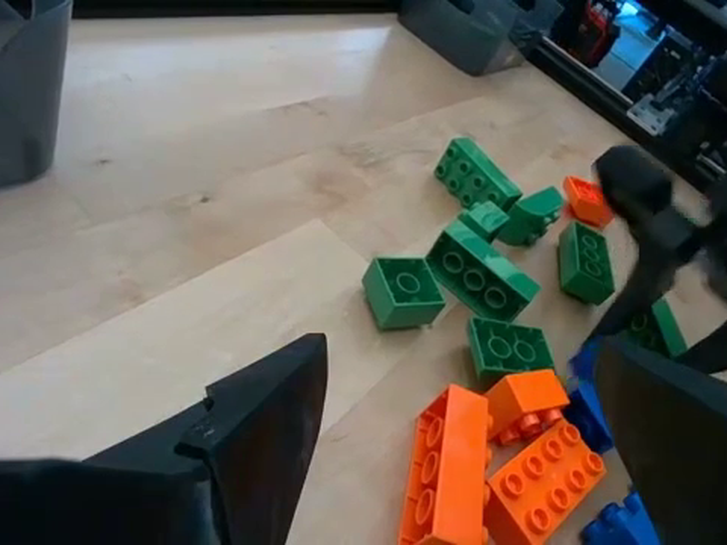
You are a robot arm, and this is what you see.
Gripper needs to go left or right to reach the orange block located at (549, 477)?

right

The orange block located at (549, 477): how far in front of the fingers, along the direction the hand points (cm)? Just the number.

7.8

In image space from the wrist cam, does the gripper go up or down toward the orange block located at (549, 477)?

down

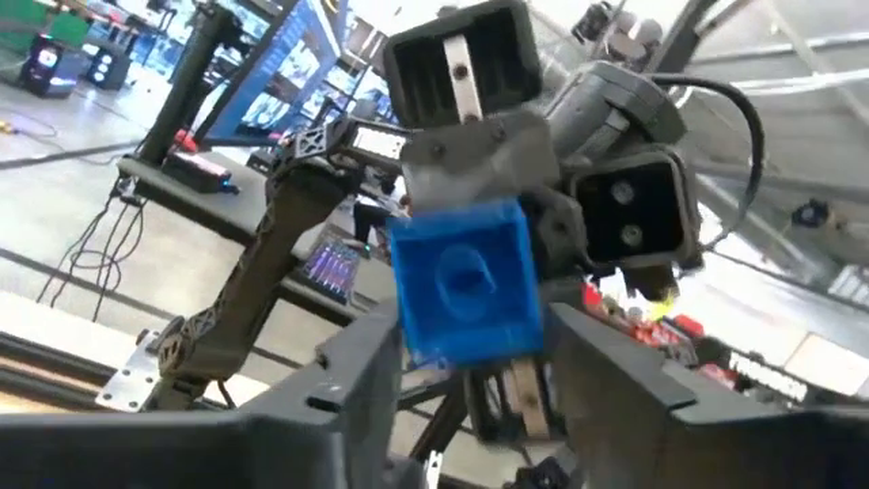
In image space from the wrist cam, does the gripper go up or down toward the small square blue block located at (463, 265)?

up

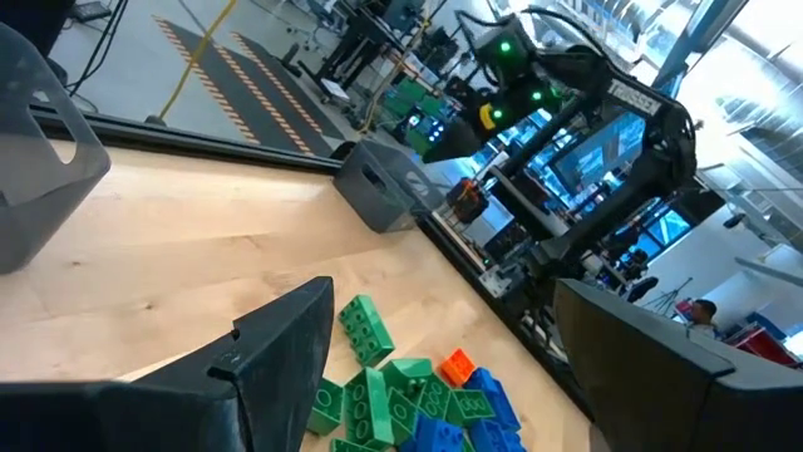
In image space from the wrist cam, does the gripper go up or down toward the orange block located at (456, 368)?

down

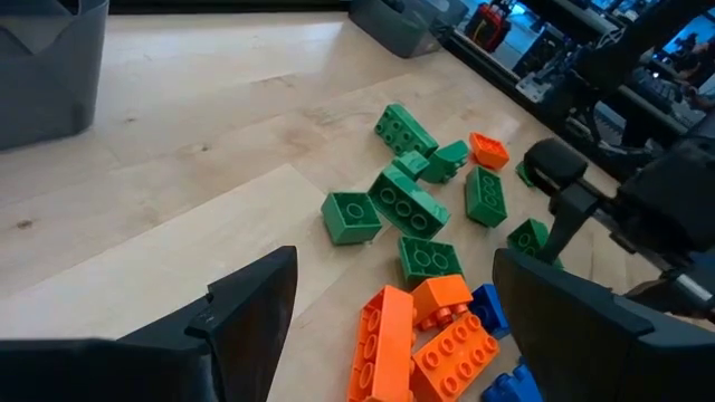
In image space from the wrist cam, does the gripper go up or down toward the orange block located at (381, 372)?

down

